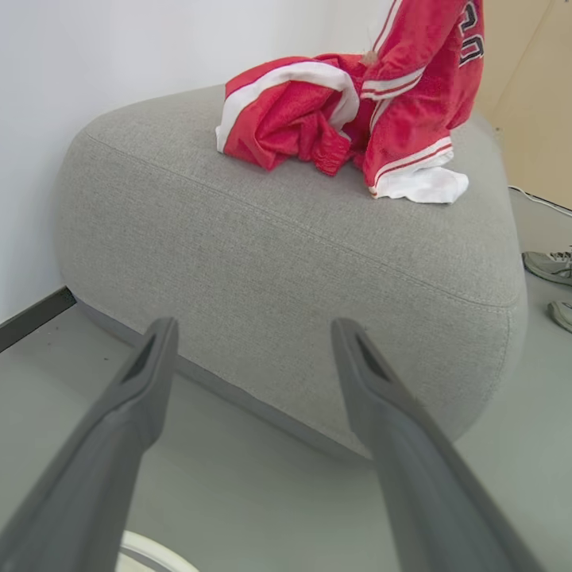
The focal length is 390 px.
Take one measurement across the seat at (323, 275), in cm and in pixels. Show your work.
Actual span: about 52.5 cm
Edge pixels: (54, 244), (526, 299)
Span in pixels = sqrt((526 - 54)^2 + (299 - 244)^2) = 475 px
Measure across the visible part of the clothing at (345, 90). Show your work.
Actual span: about 22.9 cm
Edge pixels: (232, 78), (473, 104)
Span in pixels = sqrt((473 - 232)^2 + (104 - 78)^2) = 242 px
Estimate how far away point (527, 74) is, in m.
1.547
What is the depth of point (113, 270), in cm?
45.0
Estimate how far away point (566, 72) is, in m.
1.483
